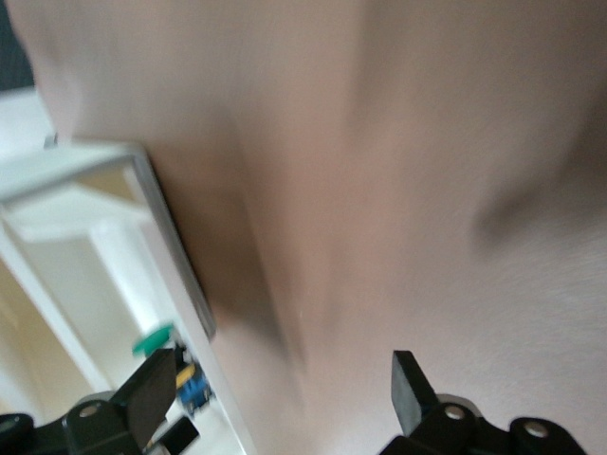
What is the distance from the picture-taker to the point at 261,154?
0.253 metres

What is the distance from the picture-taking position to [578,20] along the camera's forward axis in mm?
108

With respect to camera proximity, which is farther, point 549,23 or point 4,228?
point 4,228

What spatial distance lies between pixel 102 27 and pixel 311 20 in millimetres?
279

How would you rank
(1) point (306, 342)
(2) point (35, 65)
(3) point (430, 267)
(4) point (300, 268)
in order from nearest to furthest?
1. (3) point (430, 267)
2. (4) point (300, 268)
3. (1) point (306, 342)
4. (2) point (35, 65)

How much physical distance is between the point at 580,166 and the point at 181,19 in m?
0.253

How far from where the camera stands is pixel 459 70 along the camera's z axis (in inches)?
5.43

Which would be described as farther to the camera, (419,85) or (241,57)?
(241,57)

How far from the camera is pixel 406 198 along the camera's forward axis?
18.2 centimetres

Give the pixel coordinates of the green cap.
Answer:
(153, 338)

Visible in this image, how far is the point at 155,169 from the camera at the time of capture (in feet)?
1.362

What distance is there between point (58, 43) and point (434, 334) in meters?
0.558

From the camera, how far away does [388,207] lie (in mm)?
193

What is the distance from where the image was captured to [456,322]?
7.65 inches

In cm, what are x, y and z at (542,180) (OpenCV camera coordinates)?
(8.7, -1.9, 13.4)

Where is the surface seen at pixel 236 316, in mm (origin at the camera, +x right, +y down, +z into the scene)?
(-83, 100, 436)

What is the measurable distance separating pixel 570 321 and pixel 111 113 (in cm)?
48.4

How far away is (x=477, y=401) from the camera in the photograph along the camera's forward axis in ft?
0.684
